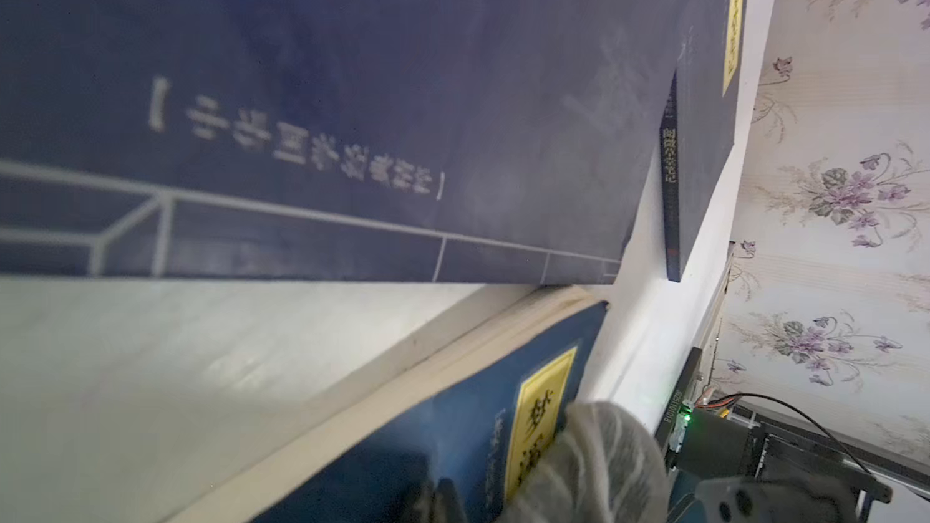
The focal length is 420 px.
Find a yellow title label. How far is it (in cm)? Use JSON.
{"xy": [541, 391], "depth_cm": 12.7}
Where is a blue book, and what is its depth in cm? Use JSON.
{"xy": [350, 87], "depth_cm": 5.3}
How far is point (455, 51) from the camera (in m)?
0.07
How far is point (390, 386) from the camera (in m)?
0.09
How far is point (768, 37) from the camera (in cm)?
53.0
